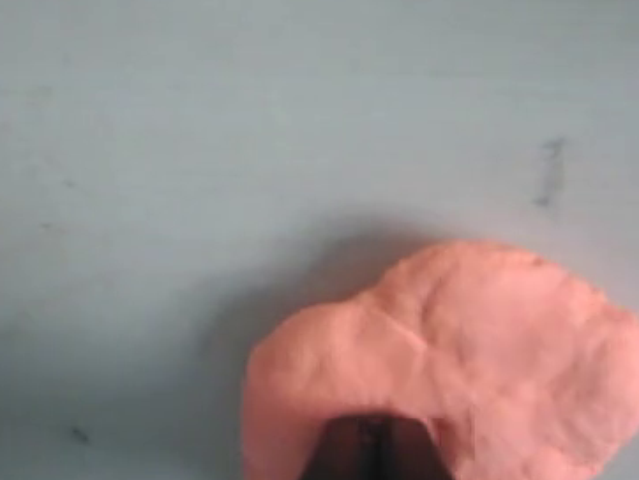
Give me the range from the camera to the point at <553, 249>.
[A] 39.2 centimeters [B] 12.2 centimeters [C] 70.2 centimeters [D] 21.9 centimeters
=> [B]
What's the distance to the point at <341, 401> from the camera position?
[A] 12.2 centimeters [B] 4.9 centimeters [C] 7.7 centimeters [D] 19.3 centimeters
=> [A]
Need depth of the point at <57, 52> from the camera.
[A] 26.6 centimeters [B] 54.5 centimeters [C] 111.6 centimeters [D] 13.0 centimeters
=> [D]
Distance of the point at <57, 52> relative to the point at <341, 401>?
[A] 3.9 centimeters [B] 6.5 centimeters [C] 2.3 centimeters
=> [B]
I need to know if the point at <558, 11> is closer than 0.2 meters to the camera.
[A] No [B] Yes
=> [B]
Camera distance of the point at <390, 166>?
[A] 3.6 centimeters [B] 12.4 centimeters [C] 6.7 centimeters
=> [B]
